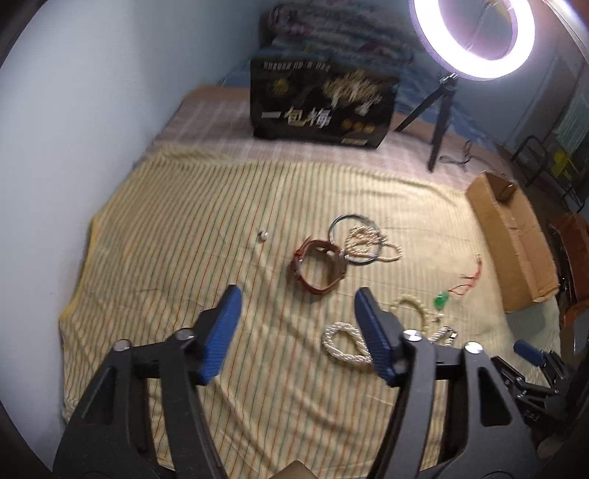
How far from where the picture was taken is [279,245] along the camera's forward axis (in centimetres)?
26.5

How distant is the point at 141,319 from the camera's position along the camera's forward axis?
200 millimetres

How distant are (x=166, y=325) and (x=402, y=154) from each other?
1.558 ft

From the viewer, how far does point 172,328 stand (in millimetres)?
201

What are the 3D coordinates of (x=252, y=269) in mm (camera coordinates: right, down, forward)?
(-48, 41, 247)

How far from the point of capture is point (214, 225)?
267 mm

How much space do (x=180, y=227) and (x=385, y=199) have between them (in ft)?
0.951

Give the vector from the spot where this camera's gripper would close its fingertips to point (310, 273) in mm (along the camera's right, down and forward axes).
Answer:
(17, 11, 122)

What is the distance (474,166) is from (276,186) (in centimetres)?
50.6

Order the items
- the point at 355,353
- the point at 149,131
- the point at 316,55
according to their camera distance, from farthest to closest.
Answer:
the point at 316,55, the point at 149,131, the point at 355,353

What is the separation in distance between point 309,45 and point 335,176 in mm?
905

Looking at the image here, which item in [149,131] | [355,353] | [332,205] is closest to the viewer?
[355,353]

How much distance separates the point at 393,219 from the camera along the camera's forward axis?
0.304m

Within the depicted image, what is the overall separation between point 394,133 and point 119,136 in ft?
1.754

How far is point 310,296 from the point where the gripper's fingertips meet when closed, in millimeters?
114

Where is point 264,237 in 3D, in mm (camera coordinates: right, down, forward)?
(-36, 5, 265)

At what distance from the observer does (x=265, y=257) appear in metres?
0.256

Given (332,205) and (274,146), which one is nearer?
(332,205)

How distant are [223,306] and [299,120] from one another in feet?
1.081

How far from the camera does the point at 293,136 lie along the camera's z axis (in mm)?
364

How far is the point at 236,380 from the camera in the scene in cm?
18.6

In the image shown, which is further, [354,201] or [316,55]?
[316,55]

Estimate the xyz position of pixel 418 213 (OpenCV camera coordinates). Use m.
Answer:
(0.191, -0.031, 0.314)

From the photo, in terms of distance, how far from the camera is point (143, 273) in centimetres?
22.5

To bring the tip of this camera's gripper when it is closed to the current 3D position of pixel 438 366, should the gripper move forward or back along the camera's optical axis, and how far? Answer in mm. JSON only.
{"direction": "back", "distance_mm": 73}

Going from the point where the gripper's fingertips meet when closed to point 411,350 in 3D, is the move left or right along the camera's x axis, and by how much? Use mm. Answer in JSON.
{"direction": "right", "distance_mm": 41}
